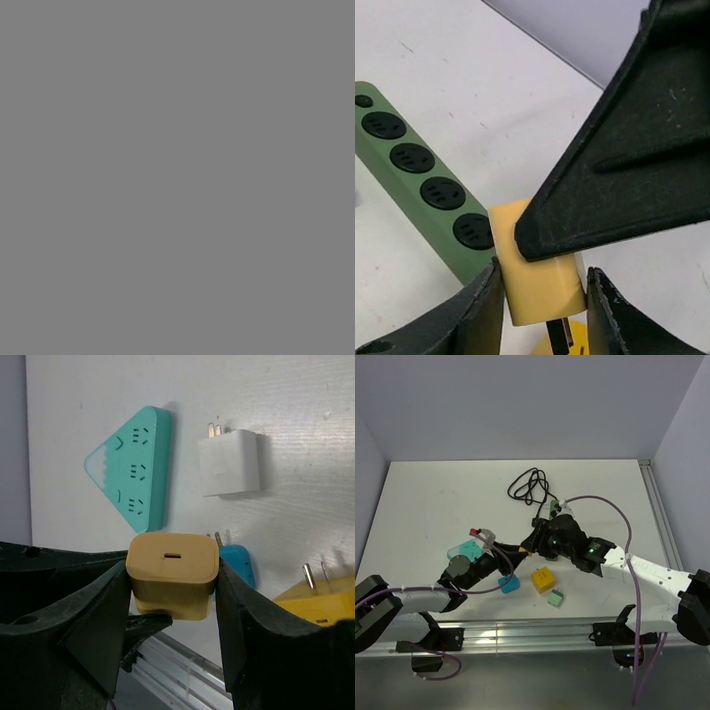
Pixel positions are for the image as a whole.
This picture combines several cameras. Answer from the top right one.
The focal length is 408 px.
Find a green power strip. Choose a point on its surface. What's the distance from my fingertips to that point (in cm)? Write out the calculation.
Where the fingertips would meet: pixel (548, 275), depth ≈ 14.9 cm
Green power strip: pixel (410, 163), depth ≈ 33.8 cm
Ahead = object depth - fingertip depth = 33.8 - 14.9 = 18.9 cm
Right of the fingertips ≈ -12.2 cm
Down from the fingertips ≈ -7.1 cm
Total distance = √(ahead² + right² + down²) = √(18.9² + (-12.2)² + (-7.1)²) = 23.6 cm
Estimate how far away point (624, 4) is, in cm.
65.8
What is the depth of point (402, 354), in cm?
7.0
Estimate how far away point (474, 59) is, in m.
0.560
